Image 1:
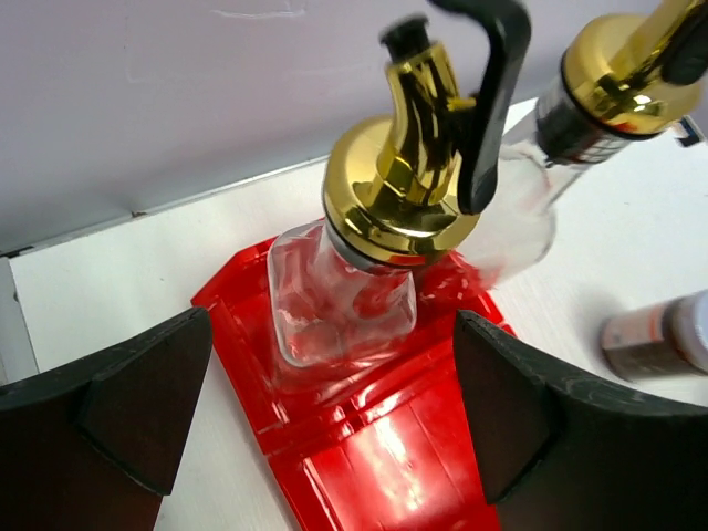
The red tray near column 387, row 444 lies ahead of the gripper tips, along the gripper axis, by 2 centimeters.
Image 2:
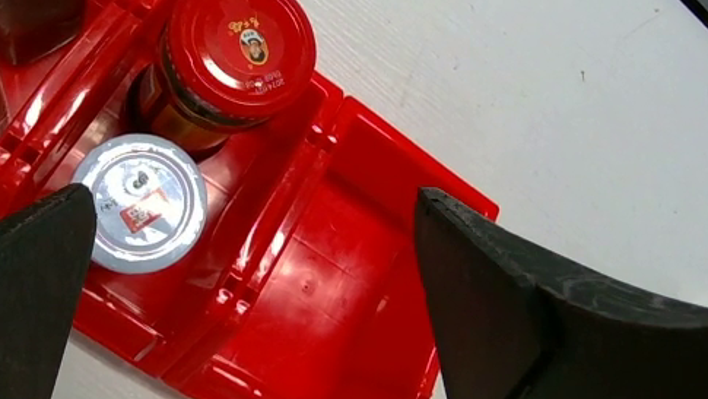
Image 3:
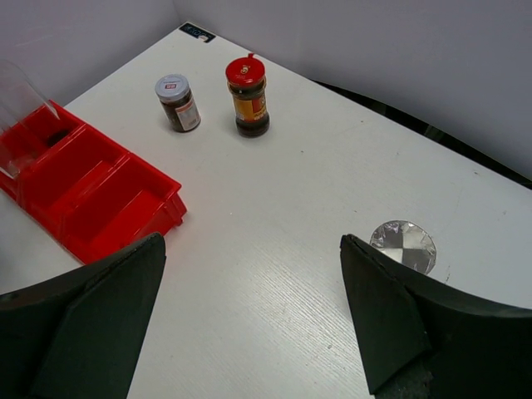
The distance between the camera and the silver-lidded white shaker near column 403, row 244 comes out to 35 centimeters.
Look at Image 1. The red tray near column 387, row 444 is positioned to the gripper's right.
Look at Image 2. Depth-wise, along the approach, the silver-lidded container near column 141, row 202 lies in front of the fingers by 5 centimeters.
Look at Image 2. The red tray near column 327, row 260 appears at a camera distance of 38 centimeters.
